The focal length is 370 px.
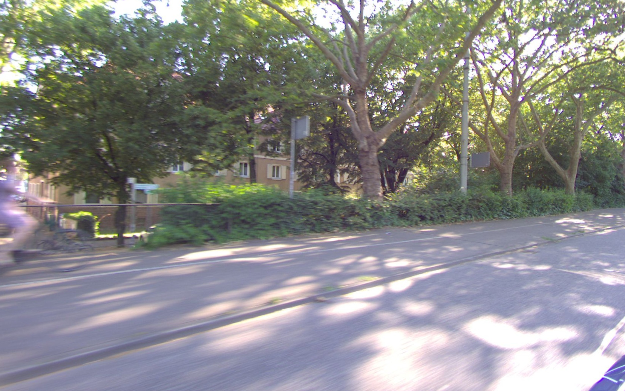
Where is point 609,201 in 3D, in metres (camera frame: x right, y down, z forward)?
(30.42, 0.58, 38.28)

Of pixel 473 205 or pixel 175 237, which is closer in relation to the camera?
pixel 175 237

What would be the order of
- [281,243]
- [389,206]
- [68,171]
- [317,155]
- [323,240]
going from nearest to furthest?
[281,243], [323,240], [389,206], [68,171], [317,155]

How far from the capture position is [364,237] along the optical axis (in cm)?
1117

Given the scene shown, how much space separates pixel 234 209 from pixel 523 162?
3159 centimetres

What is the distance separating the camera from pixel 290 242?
9.92 m

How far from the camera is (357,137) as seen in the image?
605 inches

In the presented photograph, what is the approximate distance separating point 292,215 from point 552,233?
31.3ft

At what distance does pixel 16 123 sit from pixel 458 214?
19.9 metres

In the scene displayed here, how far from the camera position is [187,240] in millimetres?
9562

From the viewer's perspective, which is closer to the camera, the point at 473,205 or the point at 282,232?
the point at 282,232

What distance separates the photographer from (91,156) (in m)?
19.2

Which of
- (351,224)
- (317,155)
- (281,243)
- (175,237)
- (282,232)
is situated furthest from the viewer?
(317,155)

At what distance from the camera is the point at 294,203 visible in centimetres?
1145

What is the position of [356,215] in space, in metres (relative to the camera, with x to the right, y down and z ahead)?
(1.53, 0.67, 13.23)

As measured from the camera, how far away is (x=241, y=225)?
34.3 feet

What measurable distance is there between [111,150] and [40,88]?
4.27m

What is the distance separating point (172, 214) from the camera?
9831 millimetres

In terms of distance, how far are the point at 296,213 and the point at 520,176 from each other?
2618 centimetres

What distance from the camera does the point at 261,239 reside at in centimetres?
1007

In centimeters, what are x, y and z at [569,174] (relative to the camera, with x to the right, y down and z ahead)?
(1959, -156, 2851)

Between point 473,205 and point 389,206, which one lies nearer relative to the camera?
point 389,206

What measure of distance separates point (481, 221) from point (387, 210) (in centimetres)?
577
